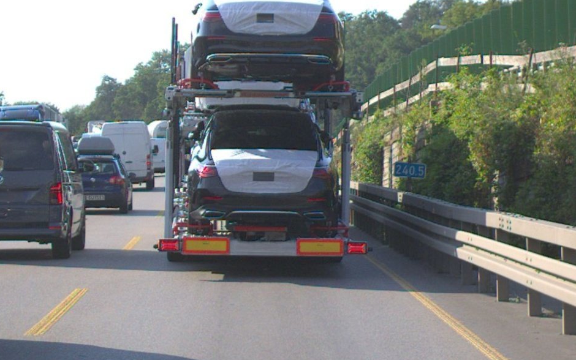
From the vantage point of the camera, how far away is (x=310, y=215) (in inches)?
975

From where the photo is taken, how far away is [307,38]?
24.7m

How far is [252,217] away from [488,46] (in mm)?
18655

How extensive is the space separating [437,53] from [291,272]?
21.8 metres

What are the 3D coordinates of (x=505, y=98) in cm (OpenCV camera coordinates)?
(352, -132, 3404)

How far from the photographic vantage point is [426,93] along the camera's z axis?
49.9 m

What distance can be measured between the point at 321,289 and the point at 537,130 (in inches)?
259

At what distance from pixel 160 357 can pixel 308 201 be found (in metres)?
9.06

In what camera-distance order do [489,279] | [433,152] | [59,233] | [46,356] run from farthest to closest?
[433,152], [59,233], [489,279], [46,356]

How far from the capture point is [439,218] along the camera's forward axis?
2992 cm

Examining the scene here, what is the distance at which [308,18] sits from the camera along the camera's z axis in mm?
24735

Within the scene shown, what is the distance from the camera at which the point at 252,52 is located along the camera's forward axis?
24.6 meters

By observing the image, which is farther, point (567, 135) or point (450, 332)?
point (567, 135)

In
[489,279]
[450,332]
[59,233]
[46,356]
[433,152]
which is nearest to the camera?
[46,356]

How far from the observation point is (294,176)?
2474 centimetres

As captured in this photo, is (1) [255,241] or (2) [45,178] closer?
(1) [255,241]

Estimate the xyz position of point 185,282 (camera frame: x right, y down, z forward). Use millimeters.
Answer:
(-1217, 1208, 24918)

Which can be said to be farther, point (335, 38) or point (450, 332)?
point (335, 38)

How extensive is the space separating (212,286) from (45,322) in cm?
518

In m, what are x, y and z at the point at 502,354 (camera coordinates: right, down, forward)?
(1.68, 1.36, 16.47)

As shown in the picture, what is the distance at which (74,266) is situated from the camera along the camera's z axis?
91.1ft

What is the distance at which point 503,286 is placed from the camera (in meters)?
23.3

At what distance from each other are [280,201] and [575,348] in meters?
8.12
